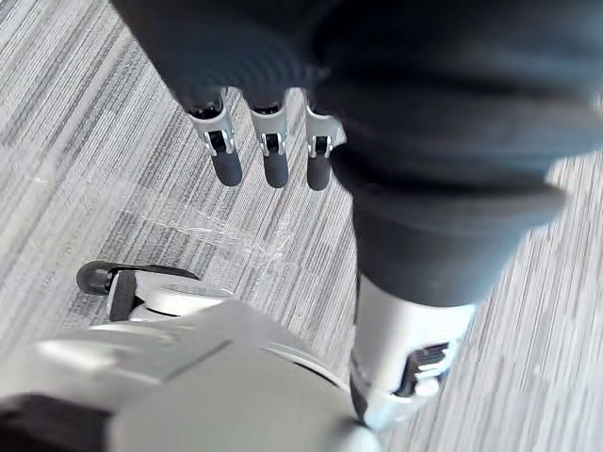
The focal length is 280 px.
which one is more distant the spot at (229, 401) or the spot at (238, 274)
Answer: the spot at (238, 274)
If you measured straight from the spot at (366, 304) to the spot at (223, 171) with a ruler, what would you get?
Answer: approximately 13 cm
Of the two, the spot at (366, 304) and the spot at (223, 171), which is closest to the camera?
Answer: the spot at (366, 304)
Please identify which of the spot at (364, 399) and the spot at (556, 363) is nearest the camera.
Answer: the spot at (364, 399)
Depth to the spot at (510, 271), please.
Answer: approximately 104 cm
